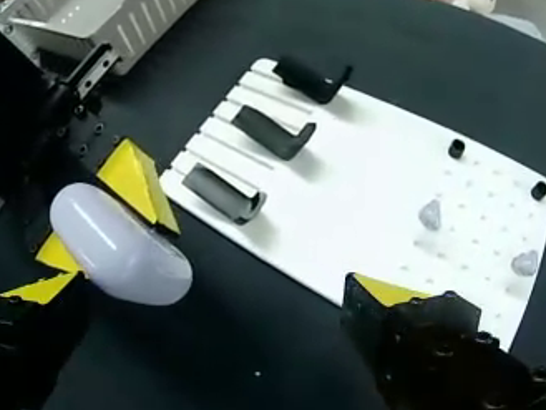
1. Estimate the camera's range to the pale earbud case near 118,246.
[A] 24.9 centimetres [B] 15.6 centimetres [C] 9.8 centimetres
[C] 9.8 centimetres
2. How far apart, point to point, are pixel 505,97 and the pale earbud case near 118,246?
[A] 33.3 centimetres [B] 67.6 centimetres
[A] 33.3 centimetres
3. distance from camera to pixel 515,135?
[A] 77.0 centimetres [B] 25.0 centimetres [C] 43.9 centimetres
[B] 25.0 centimetres
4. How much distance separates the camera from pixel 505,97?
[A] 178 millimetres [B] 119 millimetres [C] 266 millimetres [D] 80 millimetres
[C] 266 millimetres
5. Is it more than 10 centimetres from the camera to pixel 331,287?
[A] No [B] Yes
[B] Yes
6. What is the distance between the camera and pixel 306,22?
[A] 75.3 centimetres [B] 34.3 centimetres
[B] 34.3 centimetres
